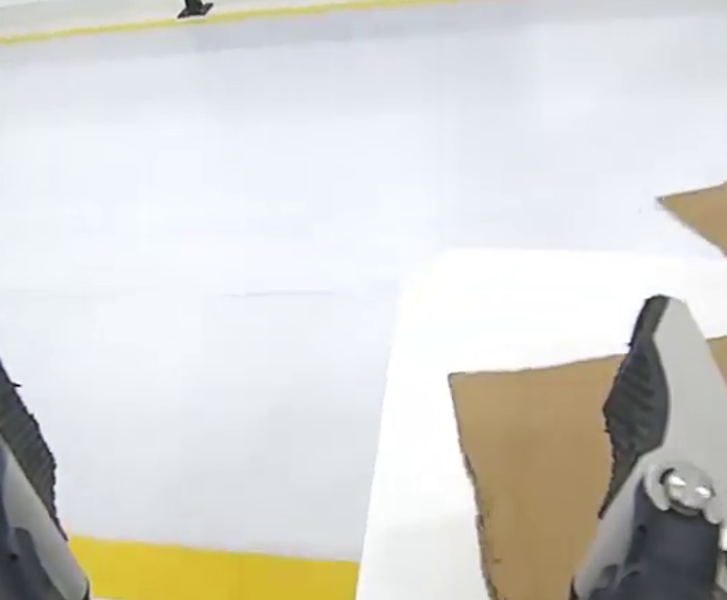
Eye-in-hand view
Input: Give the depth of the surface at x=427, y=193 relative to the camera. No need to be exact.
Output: Looks like 169cm.
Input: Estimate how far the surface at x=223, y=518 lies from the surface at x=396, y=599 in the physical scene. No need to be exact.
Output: The distance is about 85cm.
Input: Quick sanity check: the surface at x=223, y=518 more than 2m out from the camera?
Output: No.
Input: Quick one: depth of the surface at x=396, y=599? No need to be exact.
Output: I'd estimate 32cm.
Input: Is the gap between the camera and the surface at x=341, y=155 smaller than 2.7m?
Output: Yes.
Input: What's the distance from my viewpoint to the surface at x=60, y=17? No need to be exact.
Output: Close to 293cm.
